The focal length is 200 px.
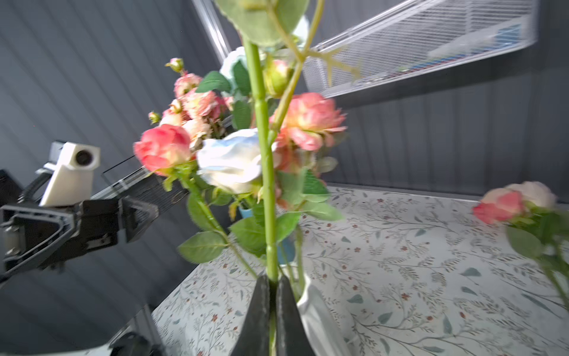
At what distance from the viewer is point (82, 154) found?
10.58 inches

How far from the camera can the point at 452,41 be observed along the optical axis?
1.180 ft

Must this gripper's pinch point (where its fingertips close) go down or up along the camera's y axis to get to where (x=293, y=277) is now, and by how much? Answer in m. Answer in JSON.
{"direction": "down", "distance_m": 0.082}

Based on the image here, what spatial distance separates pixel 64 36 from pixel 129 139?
28.8 centimetres

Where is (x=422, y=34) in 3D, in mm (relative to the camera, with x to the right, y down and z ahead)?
(292, -255, 388)

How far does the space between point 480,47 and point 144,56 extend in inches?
33.93

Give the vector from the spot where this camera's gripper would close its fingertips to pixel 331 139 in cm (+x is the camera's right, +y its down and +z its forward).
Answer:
(5.5, -8.1, 9.4)

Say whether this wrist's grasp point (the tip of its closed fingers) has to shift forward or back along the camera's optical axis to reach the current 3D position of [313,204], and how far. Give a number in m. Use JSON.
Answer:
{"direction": "forward", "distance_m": 0.110}

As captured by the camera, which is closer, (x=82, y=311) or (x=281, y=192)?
(x=281, y=192)

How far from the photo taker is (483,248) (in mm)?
418

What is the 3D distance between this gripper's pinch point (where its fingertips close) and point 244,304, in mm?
536

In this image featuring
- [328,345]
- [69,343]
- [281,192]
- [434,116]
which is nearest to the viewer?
[281,192]

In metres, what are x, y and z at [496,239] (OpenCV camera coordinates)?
(0.474, 0.131, 0.422)

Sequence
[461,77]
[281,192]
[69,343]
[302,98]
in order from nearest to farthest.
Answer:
[302,98]
[281,192]
[461,77]
[69,343]

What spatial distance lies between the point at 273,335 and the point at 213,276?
2.297ft

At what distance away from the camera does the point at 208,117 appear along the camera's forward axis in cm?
49.0

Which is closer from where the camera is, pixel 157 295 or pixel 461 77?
pixel 461 77

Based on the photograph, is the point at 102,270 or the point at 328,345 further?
the point at 102,270

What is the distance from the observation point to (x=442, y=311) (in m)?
0.364

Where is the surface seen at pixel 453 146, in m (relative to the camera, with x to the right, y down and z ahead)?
(0.464, -0.066, 0.514)

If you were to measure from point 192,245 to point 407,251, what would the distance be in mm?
492

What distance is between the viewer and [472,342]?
319mm

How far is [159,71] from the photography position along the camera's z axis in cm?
69.8

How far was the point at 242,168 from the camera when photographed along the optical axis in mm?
169

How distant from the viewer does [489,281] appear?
1.219ft

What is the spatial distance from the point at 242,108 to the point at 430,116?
20.69 inches

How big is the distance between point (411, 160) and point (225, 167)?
63.2 cm
